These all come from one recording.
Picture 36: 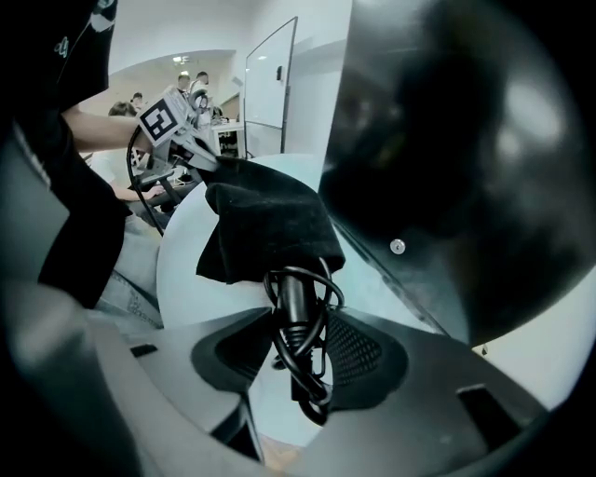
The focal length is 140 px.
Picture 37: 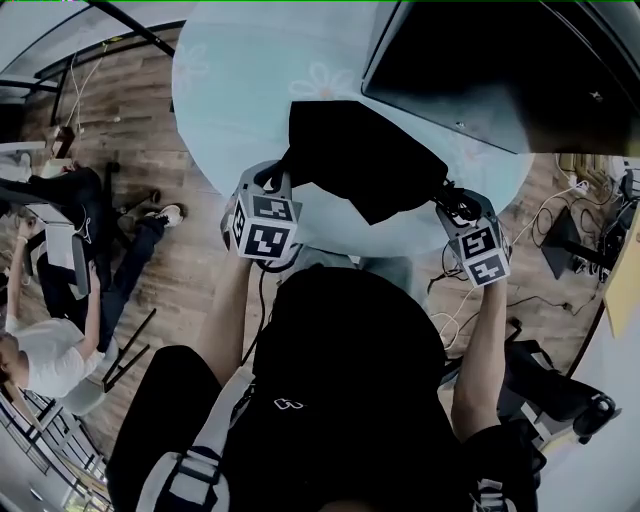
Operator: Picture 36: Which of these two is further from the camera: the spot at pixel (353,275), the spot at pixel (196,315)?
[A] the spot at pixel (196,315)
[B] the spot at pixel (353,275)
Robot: B
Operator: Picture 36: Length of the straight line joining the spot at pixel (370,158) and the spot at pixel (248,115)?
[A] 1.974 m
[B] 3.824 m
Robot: A
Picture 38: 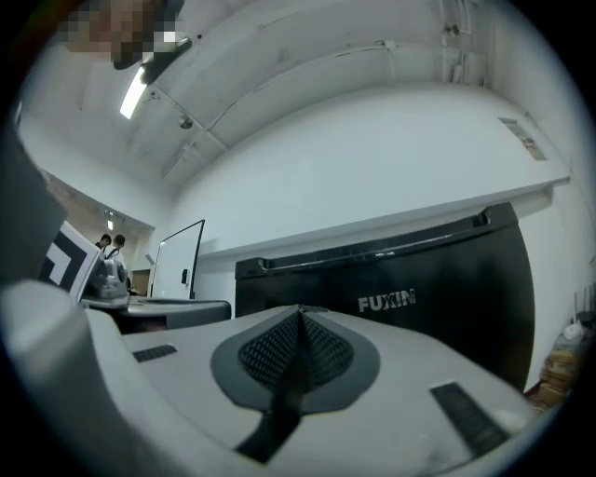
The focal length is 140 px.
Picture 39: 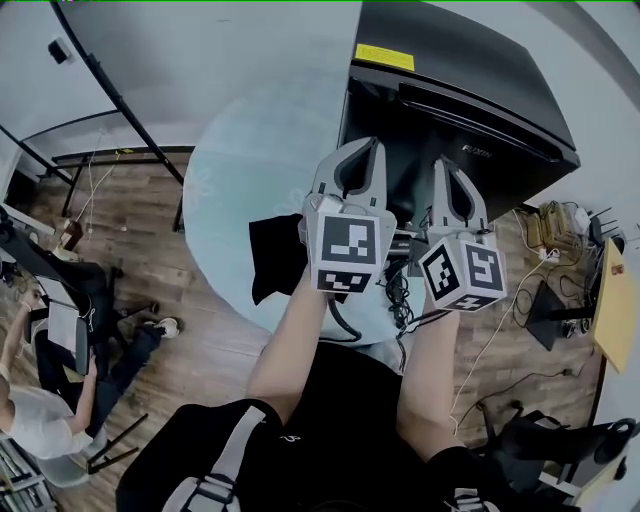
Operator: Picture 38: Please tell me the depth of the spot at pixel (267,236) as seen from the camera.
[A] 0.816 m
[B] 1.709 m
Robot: A
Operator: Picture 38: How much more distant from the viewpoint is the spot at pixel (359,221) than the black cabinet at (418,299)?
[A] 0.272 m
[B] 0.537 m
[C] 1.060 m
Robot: B
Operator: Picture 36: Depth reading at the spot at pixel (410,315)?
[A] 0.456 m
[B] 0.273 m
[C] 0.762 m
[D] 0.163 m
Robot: D
